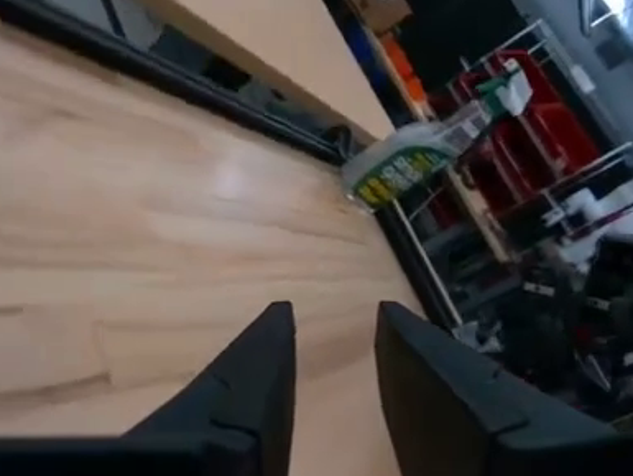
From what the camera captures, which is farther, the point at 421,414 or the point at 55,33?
the point at 55,33

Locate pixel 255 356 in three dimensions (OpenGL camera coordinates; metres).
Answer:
(-0.009, -0.017, -0.077)

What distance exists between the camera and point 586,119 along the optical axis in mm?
4373

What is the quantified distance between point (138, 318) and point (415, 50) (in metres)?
4.482

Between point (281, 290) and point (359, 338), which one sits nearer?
point (281, 290)

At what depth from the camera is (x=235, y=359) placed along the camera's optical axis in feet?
0.249

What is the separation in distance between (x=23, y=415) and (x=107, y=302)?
0.084m

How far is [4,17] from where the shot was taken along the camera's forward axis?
340 millimetres

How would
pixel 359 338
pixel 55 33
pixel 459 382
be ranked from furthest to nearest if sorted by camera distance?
pixel 359 338 → pixel 55 33 → pixel 459 382

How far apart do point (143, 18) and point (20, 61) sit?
166 millimetres

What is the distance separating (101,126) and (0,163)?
4.00 inches

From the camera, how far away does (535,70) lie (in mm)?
4308

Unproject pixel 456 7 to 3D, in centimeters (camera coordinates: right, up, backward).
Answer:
(112.4, 185.9, -431.0)

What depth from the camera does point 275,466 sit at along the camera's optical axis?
0.255ft

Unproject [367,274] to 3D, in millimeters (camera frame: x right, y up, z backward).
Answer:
(64, -46, -688)

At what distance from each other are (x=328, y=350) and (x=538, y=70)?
4.449 meters

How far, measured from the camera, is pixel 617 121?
4.423 metres

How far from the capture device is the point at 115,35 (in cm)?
41.5

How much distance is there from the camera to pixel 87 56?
0.400m

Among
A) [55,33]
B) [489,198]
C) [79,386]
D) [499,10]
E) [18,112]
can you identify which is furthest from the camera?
[499,10]

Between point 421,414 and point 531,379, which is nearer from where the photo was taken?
point 421,414

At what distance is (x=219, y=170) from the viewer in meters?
0.492

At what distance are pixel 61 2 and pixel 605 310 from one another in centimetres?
57.8
